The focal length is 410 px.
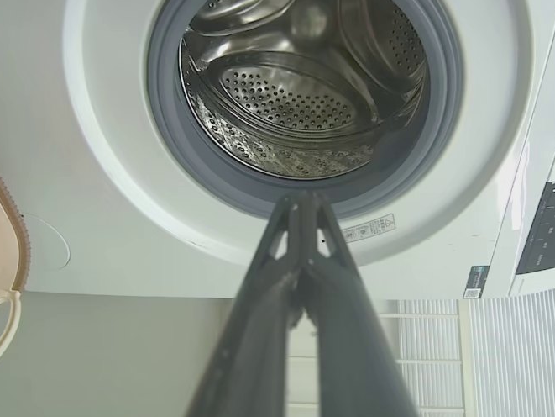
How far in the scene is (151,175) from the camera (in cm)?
53.3

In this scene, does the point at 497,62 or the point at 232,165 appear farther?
the point at 232,165

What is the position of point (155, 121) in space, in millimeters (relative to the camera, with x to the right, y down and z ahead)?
(-143, -102, 486)

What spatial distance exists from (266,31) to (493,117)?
492 mm

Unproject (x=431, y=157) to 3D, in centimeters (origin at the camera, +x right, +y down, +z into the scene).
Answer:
(18.0, -6.0, 47.4)

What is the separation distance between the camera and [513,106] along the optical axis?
0.421 m

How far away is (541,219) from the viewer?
1.657 ft

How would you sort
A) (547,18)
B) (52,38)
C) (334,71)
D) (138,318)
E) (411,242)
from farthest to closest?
(138,318) > (334,71) > (411,242) > (52,38) > (547,18)

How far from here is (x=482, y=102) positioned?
0.426 m

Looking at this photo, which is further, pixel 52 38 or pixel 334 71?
pixel 334 71

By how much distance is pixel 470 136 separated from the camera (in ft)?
1.484

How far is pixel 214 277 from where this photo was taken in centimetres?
61.1

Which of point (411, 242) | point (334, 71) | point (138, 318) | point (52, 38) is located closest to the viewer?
point (52, 38)

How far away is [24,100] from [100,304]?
1.965 ft

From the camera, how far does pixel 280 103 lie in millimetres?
862

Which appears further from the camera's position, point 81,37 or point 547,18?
point 81,37

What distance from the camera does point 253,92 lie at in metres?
0.853

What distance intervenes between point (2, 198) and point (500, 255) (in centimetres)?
62.0

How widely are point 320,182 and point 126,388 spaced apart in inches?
32.24

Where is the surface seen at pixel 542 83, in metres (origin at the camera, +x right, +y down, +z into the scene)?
(0.274, -0.129, 0.398)

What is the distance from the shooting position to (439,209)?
1.694 ft

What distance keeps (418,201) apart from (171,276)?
36.5cm

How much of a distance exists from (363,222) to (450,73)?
0.720ft
